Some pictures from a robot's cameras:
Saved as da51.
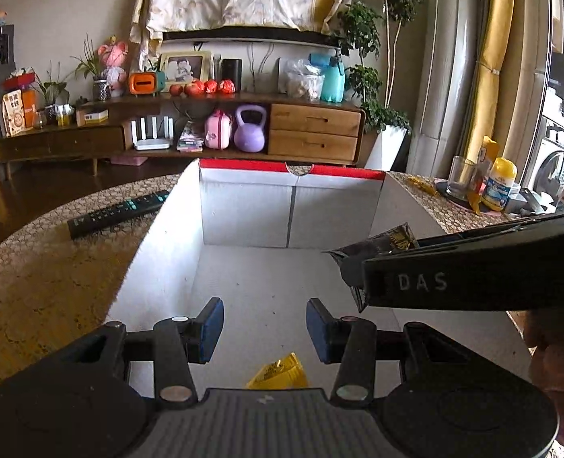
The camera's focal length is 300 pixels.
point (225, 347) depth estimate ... 0.23 m
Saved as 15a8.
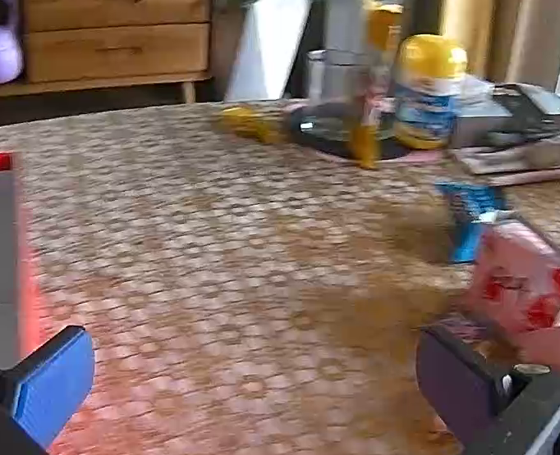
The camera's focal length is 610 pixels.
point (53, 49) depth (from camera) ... 1.50 m
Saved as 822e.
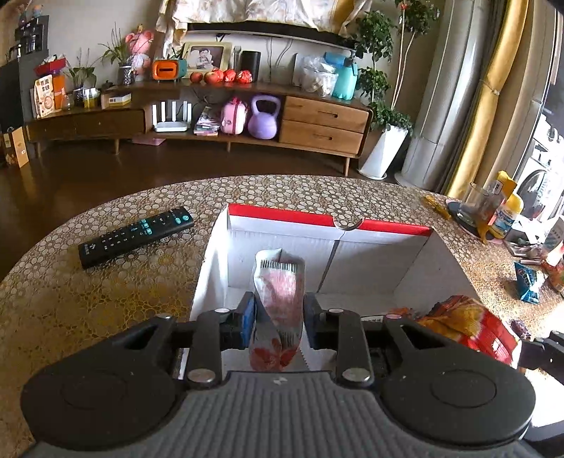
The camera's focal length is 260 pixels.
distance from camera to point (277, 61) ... 1.46 m
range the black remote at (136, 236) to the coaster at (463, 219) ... 0.62 m
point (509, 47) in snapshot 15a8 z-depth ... 1.60 m
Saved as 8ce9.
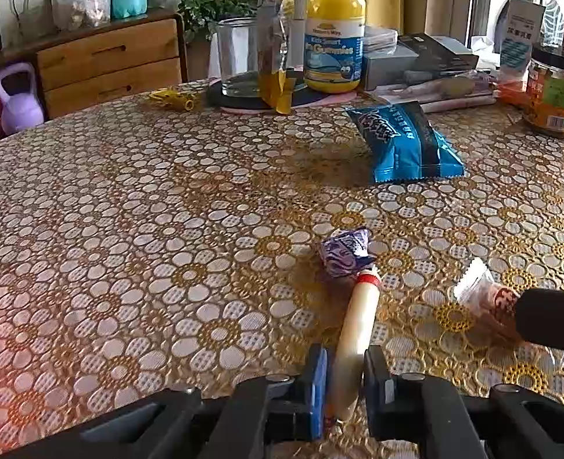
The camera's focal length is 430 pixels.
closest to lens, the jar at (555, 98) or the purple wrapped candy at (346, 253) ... the purple wrapped candy
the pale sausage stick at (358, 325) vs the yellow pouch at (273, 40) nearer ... the pale sausage stick
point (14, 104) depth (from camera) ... 1.25 m
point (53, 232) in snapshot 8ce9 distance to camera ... 0.26 m
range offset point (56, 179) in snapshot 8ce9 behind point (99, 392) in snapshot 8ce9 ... 0.16 m
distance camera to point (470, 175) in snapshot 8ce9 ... 0.30 m
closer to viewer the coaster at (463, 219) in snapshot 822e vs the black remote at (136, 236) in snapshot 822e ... the black remote
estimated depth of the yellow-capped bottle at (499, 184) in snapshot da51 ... 0.50 m
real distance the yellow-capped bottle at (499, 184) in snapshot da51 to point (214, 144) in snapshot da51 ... 1.41 m
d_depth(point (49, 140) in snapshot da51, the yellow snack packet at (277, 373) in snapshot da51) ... 1.26 m
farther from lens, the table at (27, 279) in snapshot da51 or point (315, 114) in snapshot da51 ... point (315, 114) in snapshot da51
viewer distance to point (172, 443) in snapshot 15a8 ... 0.30 m
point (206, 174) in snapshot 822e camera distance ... 1.39 m
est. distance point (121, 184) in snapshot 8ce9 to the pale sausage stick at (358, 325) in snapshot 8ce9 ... 0.23 m
